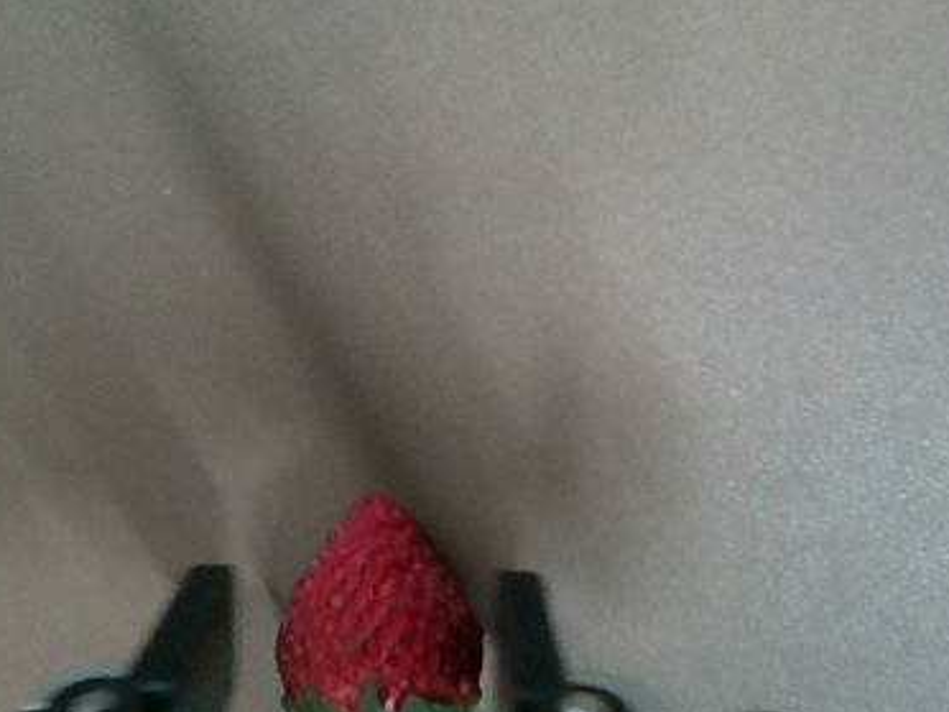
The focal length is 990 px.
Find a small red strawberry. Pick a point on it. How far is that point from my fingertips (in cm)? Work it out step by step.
Where the fingertips would meet: pixel (361, 660), depth ~ 16.4 cm
Small red strawberry: pixel (378, 646), depth ~ 13.6 cm
Ahead = object depth - fingertip depth = 13.6 - 16.4 = -2.8 cm
Right of the fingertips ~ 0.4 cm
Down from the fingertips ~ -1.3 cm
Straight-line distance = sqrt(ahead**2 + right**2 + down**2) = sqrt((-2.8)**2 + 0.4**2 + (-1.3)**2) = 3.1 cm
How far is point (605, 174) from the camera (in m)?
0.146
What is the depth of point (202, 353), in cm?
15.7
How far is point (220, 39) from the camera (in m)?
0.149
